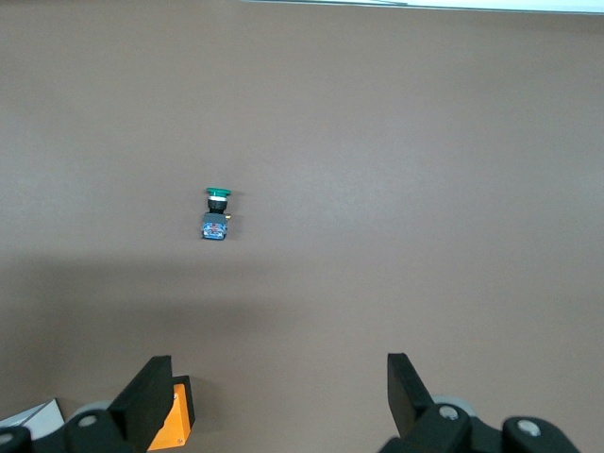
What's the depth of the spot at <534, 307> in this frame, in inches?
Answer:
24.3 inches
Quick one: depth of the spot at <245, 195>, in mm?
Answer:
582 millimetres
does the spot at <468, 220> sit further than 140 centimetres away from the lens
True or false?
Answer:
false
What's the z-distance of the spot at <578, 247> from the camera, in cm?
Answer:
61.7 centimetres
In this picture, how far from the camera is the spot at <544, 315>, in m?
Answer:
0.619 metres
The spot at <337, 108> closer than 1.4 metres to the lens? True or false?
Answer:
true
